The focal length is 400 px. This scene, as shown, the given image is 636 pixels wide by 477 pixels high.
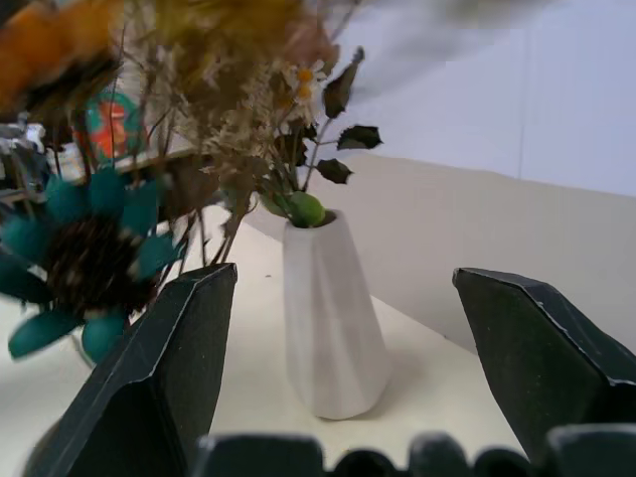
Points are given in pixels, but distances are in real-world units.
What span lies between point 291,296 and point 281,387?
0.106 meters

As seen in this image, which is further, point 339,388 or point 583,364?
point 339,388

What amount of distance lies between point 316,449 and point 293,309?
0.717 feet

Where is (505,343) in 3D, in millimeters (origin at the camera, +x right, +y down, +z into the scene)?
(38, 21, 80)

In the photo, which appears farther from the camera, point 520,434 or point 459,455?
point 520,434

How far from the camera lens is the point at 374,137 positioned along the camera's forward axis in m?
0.222

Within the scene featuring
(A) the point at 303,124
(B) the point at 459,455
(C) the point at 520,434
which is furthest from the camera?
(A) the point at 303,124

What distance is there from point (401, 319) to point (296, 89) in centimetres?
26.0

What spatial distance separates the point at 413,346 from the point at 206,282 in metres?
0.303

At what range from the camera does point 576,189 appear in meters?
0.600

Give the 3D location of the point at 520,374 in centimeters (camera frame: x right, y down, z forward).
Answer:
(3.9, 2.6, 7.5)

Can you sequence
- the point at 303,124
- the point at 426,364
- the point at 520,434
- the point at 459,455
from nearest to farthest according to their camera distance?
1. the point at 459,455
2. the point at 520,434
3. the point at 303,124
4. the point at 426,364

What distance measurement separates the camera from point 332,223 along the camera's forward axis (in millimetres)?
250

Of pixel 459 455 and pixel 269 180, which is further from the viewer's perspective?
pixel 269 180

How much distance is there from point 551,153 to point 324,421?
0.537 m

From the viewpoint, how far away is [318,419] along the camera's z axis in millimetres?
296

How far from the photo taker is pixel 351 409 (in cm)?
28.3

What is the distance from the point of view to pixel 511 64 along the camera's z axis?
0.600m

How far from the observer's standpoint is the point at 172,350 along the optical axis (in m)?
0.061

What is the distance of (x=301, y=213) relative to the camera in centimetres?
24.4

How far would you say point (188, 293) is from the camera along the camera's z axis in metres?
0.073

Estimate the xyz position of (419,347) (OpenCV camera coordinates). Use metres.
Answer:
(0.089, 0.096, 0.348)

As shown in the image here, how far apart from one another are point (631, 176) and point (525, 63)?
0.216 metres
